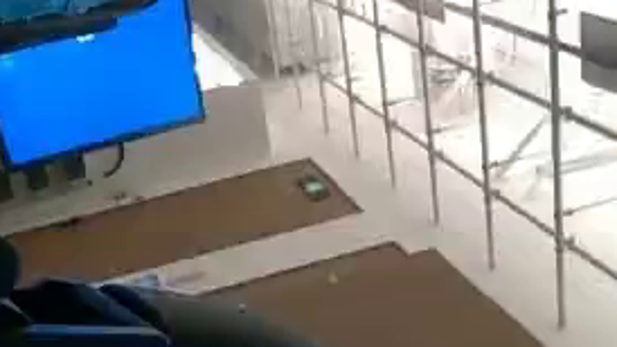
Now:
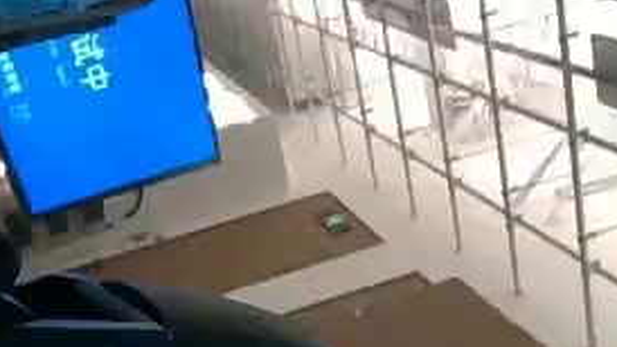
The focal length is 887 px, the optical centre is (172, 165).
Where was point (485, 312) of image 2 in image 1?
[459, 284]
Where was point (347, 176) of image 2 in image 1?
[329, 144]
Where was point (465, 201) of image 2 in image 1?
[444, 173]
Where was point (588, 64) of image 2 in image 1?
[575, 42]
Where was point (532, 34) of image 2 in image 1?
[521, 10]
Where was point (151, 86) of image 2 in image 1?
[138, 41]
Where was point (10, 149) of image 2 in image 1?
out of view
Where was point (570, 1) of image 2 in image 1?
out of view
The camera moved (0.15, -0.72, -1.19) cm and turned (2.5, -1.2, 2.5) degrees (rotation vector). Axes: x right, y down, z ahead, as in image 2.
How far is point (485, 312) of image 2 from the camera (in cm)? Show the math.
Same point in image 1: (459, 284)
Lens distortion: small
With the camera's turn undone = (459, 284) rotated by (-2.5, 1.2, -2.5) degrees = (487, 311)
Parallax in x = 487 - 485 = 2 px, too small to triangulate
Depth by eye ≈ 335.5 cm
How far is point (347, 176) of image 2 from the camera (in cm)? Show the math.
Same point in image 1: (329, 144)
Lens distortion: small
With the camera's turn undone = (329, 144) rotated by (-2.5, 1.2, -2.5) degrees = (348, 175)
Parallax in x = 348 - 347 = 1 px, too small to triangulate
Depth by eye ≈ 484.9 cm
